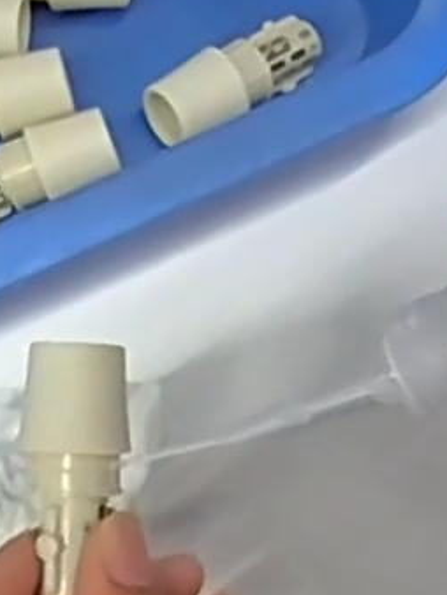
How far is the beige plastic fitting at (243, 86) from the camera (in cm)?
32.4
